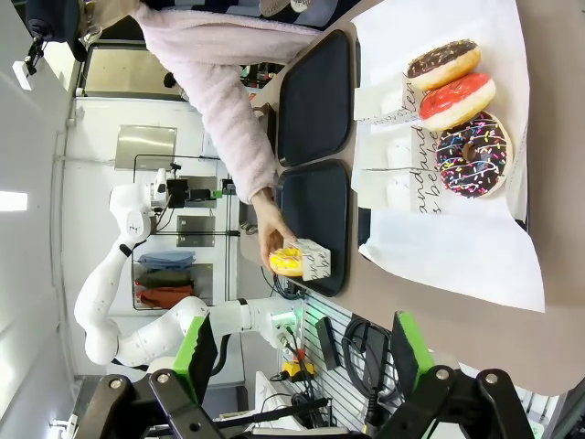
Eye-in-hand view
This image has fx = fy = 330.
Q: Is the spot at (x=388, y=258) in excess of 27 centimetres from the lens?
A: yes
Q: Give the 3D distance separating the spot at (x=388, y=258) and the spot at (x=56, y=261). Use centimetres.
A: 438.6 centimetres
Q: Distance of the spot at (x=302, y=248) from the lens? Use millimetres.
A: 650 millimetres
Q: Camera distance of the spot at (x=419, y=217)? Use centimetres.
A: 41.8 centimetres
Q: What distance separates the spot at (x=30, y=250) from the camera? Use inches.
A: 110.8 inches
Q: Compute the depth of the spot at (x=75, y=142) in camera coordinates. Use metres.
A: 3.654 metres
